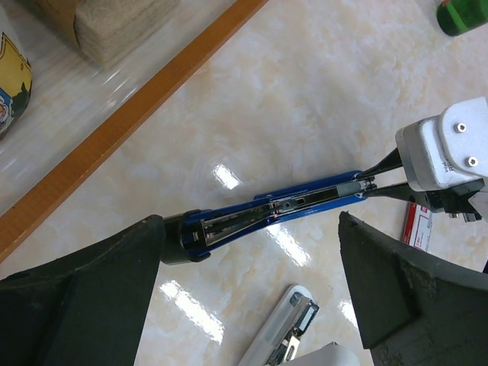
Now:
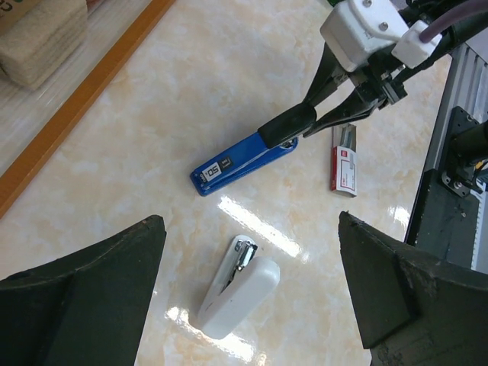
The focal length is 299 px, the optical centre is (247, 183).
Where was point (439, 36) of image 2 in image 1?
out of view
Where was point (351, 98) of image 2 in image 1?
moved
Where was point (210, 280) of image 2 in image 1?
[256, 331]
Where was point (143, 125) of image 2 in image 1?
[216, 132]
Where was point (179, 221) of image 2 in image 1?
[235, 256]
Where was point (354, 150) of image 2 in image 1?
hidden
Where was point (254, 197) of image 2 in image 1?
[319, 241]
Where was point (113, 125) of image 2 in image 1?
[183, 126]
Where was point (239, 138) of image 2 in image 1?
[316, 167]
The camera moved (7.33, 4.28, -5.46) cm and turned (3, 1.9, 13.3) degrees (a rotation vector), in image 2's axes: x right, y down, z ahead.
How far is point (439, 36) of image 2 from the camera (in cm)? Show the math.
Match in image 1: out of view, so can't triangulate
Estimated depth ≈ 18.1 cm
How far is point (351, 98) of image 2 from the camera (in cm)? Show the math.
Match in image 1: it moved, so can't triangulate
Estimated depth ≈ 28.0 cm
